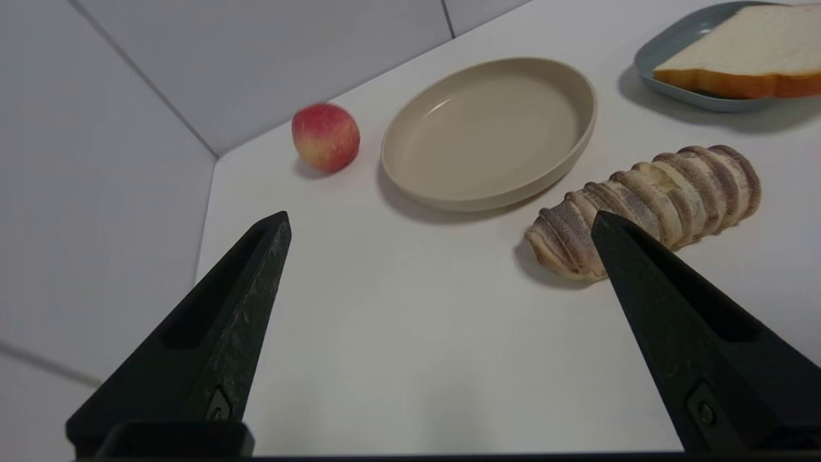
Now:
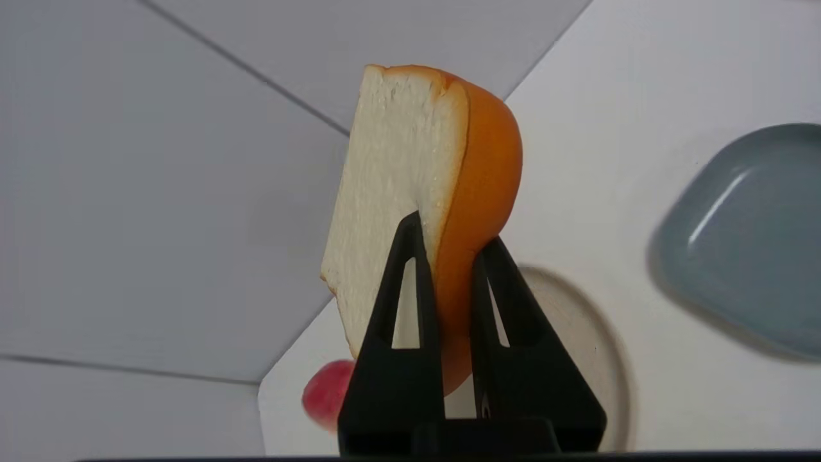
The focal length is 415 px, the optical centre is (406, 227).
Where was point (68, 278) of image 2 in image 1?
out of view
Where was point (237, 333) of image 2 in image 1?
[231, 85]
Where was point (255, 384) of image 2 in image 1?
[216, 156]
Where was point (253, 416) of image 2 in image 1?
[207, 172]
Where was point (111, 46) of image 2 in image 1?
out of view
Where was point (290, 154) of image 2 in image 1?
out of view
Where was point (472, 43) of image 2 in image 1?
out of view
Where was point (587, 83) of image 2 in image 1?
out of view
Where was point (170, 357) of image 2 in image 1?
[161, 69]
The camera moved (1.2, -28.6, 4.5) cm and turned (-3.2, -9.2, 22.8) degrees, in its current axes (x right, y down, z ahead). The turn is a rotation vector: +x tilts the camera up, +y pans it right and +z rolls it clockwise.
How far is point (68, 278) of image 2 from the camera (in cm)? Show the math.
In image 1: out of view, so can't triangulate
Estimated depth ≈ 42.5 cm
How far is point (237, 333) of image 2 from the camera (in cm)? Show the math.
In image 1: (231, 85)
Lens distortion: small
Corrected for the turn = (231, 85) rotated by (3.2, 9.2, -22.8) degrees = (259, 132)
Parallax in y = 132 - 333 = -201 px
Pixels from centre = 132 - 227 = -95 px
Depth = (focal length * move down - pixels from centre * move ahead) / parallax = (415 * (-28.6) - (-95) * 4.5) / (-201) = (-11869 - (-427.5)) / (-201) = -11441.5 / (-201) = 56.9 cm
